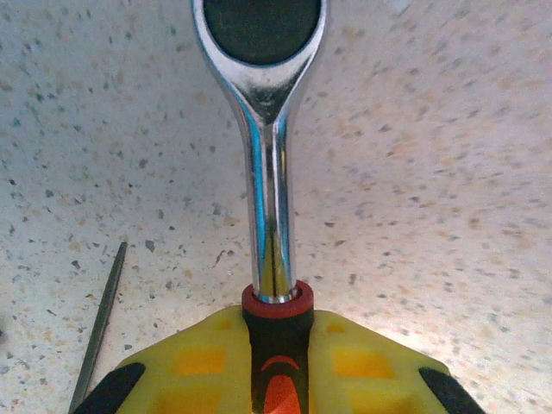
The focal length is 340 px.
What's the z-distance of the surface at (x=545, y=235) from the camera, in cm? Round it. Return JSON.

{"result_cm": 12}

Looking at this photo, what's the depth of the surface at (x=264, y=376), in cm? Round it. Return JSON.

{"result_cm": 8}

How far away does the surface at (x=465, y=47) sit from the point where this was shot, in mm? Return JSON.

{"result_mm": 110}

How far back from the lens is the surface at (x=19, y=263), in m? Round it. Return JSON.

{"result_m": 0.12}

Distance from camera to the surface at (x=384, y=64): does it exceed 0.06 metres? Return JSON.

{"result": true}

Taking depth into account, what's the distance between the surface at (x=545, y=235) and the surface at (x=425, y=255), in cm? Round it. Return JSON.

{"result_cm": 4}

